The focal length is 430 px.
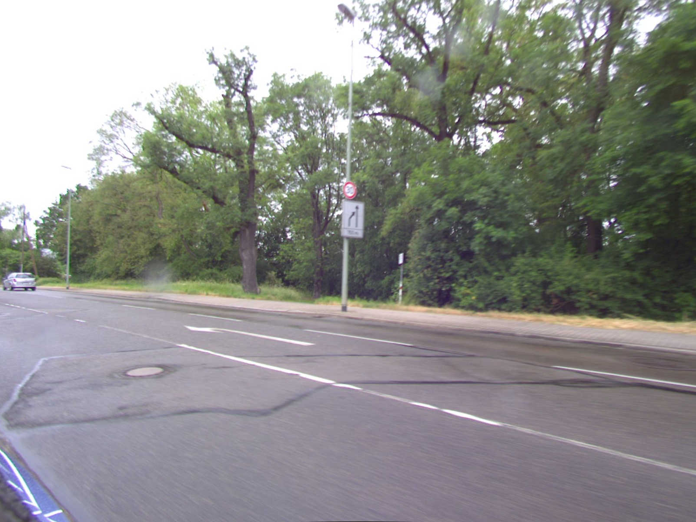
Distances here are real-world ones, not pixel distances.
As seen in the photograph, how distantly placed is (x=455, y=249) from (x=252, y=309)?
7956mm

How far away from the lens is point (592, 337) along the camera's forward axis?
365 inches

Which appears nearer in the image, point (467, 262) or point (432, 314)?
point (432, 314)

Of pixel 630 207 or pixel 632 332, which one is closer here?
pixel 632 332

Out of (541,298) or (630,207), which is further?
(541,298)

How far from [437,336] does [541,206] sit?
5.91m

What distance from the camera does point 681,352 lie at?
26.5 ft

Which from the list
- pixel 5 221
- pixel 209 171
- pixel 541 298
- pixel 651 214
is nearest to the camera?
pixel 651 214

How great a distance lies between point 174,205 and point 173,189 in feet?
22.7

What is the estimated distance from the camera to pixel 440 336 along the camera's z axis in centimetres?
1642

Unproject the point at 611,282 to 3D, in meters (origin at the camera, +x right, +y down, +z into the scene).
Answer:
(7.99, 0.65, 12.90)

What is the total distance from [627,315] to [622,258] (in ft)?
6.00

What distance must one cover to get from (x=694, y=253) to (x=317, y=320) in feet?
38.0

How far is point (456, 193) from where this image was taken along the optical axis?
15.4 meters

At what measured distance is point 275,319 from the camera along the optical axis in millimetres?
12909

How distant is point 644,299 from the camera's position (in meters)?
13.3

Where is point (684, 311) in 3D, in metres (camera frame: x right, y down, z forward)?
(9.99, 1.45, 12.56)

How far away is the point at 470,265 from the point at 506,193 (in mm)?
2728

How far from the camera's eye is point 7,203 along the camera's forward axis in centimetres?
7271

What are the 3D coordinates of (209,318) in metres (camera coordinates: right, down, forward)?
(-3.96, 1.61, 12.60)

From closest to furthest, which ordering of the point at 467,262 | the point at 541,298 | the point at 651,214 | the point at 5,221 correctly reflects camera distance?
1. the point at 651,214
2. the point at 541,298
3. the point at 467,262
4. the point at 5,221

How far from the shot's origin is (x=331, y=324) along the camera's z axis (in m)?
11.7

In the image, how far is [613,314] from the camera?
1342 centimetres
